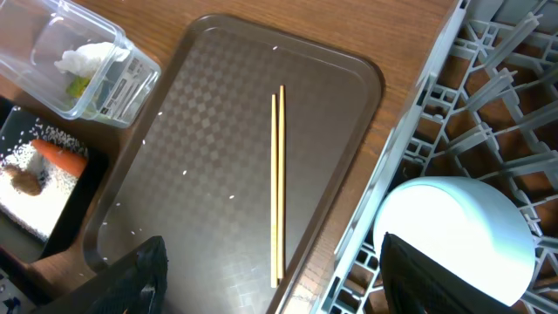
Please estimate the fingertips' distance from the chopstick at column 274, row 96.
Options: 11 centimetres | 50 centimetres | 19 centimetres | 31 centimetres

31 centimetres

